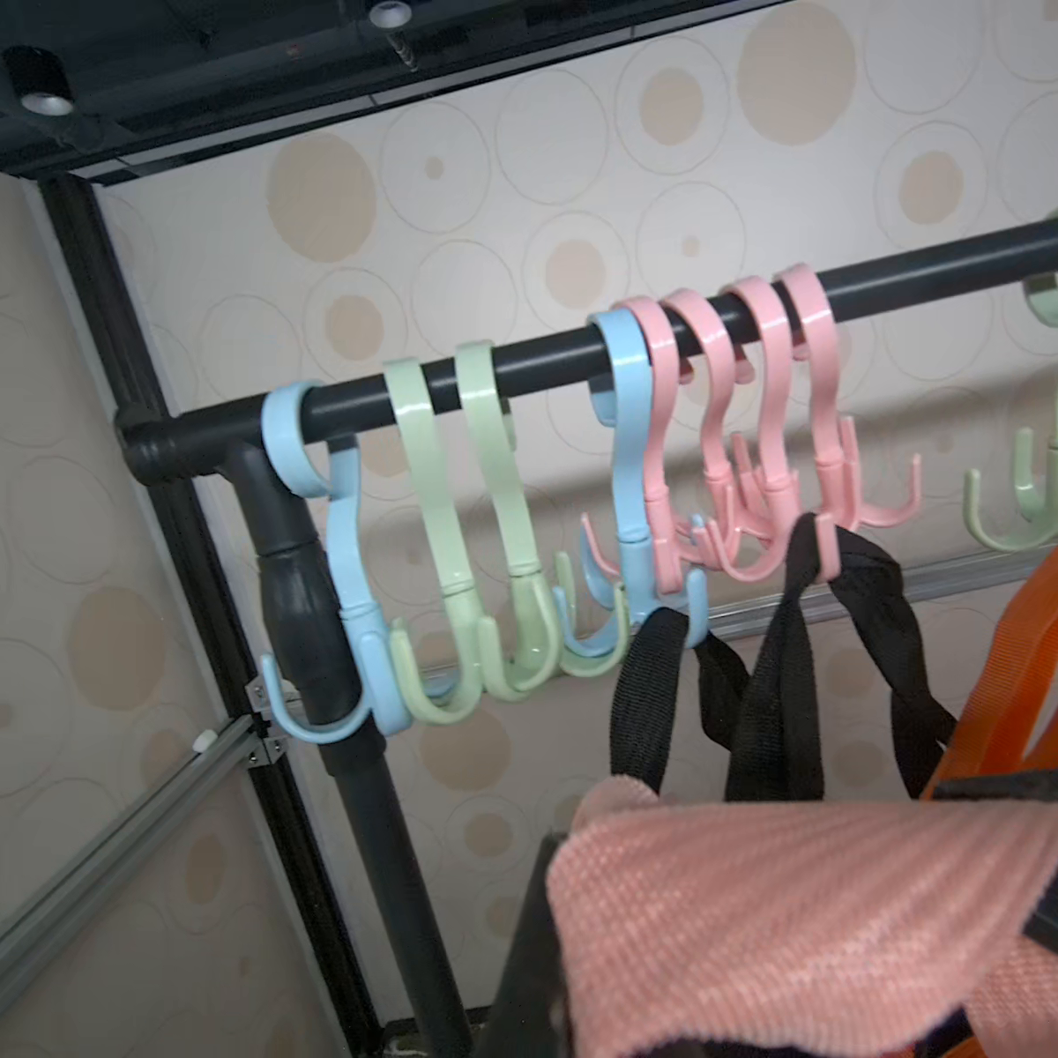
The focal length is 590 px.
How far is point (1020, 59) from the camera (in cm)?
52.1
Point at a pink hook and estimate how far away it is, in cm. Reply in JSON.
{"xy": [830, 428], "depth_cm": 23.7}
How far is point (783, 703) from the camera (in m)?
0.227
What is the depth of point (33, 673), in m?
0.447
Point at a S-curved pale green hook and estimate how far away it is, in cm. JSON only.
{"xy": [513, 677], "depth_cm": 22.7}
